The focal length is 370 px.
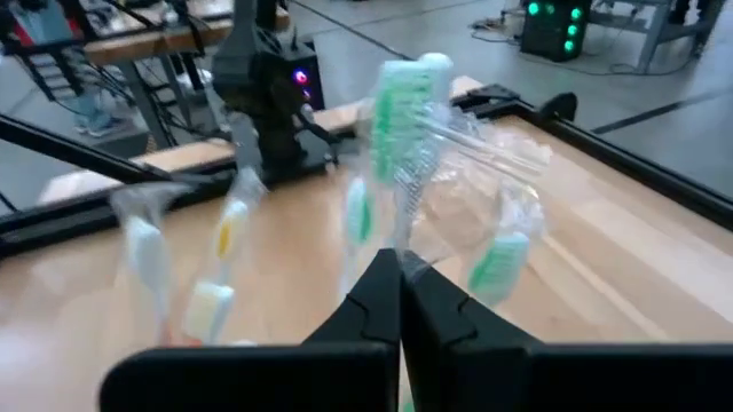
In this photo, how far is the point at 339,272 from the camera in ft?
1.180

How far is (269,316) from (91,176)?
435mm

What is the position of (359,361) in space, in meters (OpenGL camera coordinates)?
(0.000, -0.014, -0.034)

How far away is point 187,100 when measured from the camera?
2773mm

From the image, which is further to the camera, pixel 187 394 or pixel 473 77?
pixel 473 77

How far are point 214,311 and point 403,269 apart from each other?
0.095 metres

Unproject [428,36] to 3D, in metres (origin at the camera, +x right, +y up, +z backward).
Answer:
(0.716, 1.864, -4.107)

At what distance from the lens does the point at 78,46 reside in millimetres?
1438

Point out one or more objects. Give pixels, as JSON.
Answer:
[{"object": "green wrapped toothbrush", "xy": [400, 126]}]

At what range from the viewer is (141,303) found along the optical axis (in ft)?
1.165

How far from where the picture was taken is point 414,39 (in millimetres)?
4047

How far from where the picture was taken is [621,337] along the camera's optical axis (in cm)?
27.7

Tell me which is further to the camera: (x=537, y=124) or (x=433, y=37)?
(x=433, y=37)

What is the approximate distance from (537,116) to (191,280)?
0.503 meters

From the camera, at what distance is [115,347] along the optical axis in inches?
12.51

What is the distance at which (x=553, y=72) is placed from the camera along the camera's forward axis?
2.964 meters

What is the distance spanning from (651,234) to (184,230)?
0.498m

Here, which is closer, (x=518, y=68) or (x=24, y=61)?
(x=24, y=61)
